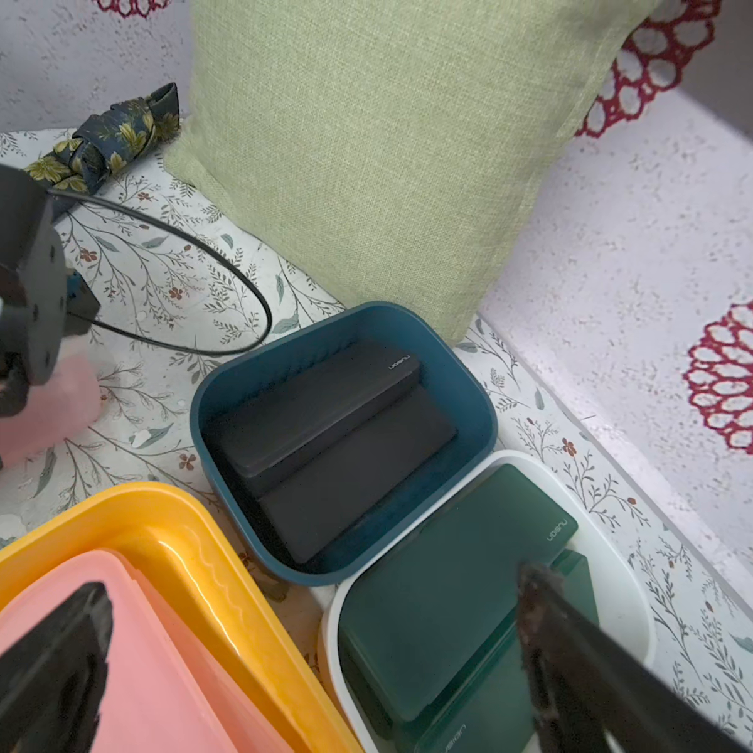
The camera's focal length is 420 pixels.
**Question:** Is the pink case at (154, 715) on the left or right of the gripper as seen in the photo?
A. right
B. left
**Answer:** B.

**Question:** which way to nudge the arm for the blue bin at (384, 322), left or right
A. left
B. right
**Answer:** B.

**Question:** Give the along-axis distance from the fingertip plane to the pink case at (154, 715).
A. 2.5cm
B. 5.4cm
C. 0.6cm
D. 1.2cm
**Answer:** B.

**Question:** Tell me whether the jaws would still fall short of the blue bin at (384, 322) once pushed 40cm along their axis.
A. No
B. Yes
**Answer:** A.

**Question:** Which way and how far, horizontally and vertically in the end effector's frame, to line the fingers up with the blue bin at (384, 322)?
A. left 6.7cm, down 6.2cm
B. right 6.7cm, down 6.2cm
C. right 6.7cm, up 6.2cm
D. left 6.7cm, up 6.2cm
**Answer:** B.

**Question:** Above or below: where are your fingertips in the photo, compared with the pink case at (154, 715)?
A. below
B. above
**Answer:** B.

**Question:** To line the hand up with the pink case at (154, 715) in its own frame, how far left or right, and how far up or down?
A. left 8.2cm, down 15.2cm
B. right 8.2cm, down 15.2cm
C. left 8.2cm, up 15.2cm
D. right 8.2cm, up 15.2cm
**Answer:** A.

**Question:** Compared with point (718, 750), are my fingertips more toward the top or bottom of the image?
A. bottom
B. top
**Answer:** B.

